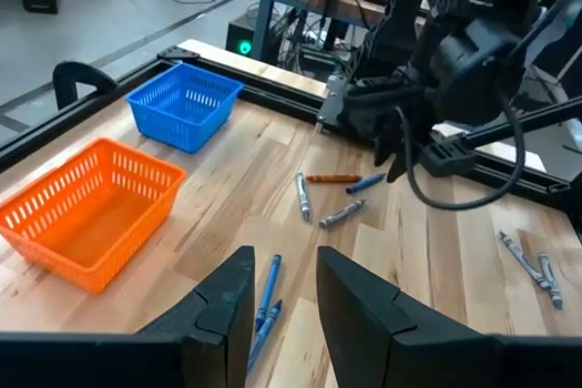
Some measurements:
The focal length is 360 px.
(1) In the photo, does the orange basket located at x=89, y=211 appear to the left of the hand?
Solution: yes
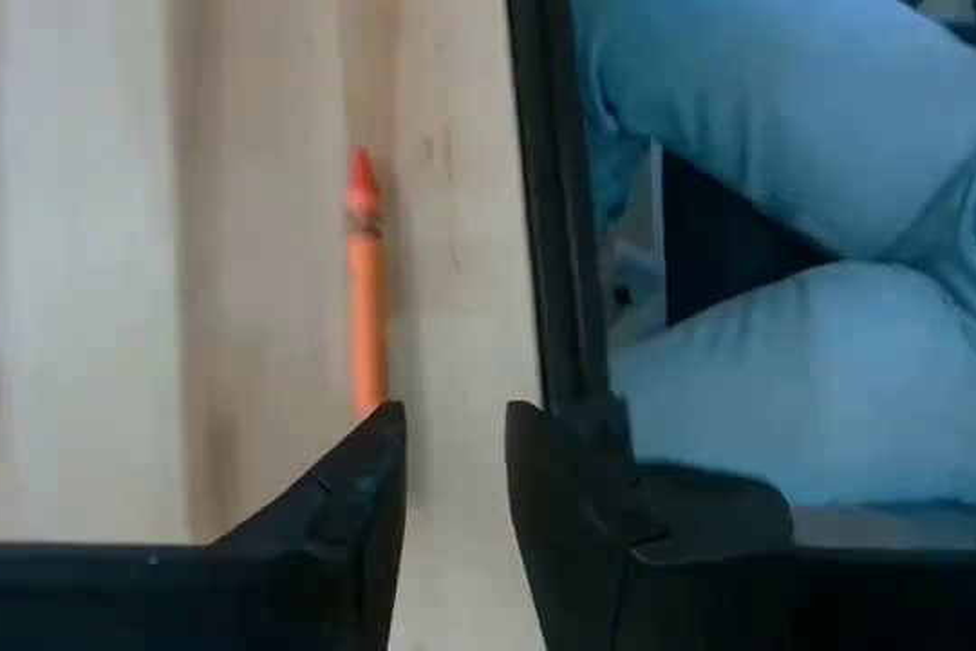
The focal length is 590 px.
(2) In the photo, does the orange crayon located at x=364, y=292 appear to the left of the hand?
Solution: yes
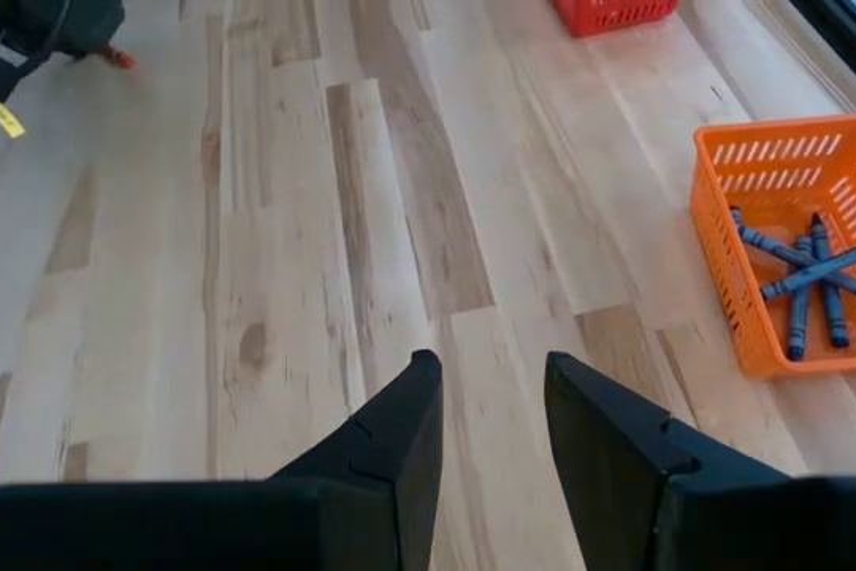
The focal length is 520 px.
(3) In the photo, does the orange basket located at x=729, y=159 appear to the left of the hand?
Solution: no
